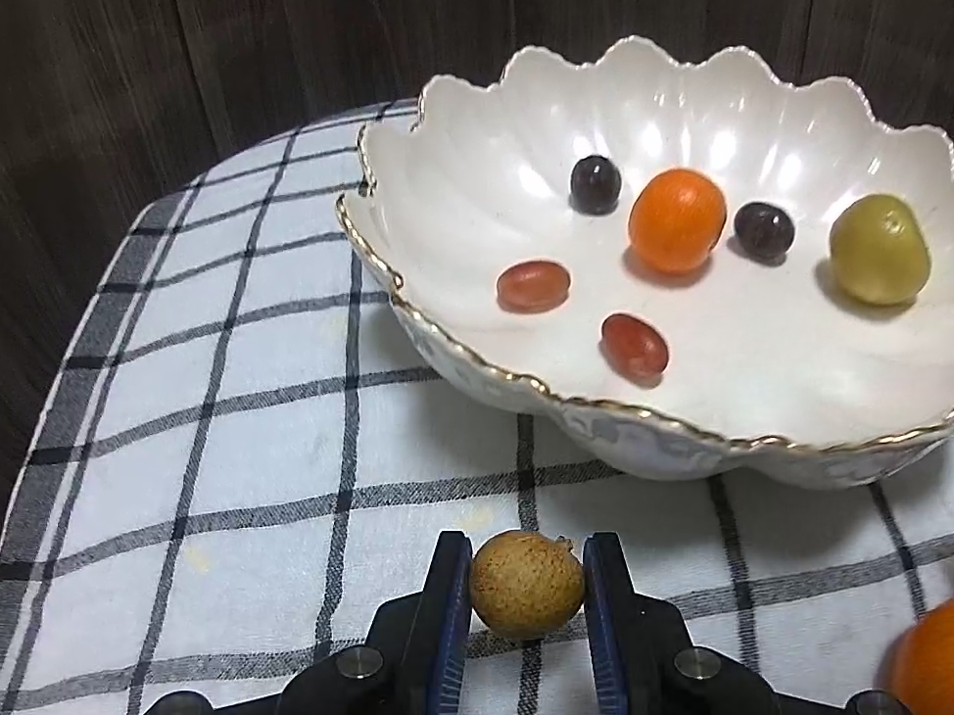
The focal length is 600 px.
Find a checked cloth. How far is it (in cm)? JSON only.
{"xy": [248, 463], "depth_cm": 20.0}
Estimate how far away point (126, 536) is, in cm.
17.8
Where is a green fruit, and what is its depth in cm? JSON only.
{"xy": [879, 260], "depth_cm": 21.0}
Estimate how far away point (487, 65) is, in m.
0.699
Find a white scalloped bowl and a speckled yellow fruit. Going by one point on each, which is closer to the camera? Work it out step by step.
White scalloped bowl: at (781, 379), depth ~ 21.1 cm
Speckled yellow fruit: at (525, 578), depth ~ 10.3 cm
Comparison: 10.3 < 21.1
Closer: speckled yellow fruit
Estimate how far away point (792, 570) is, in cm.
16.7
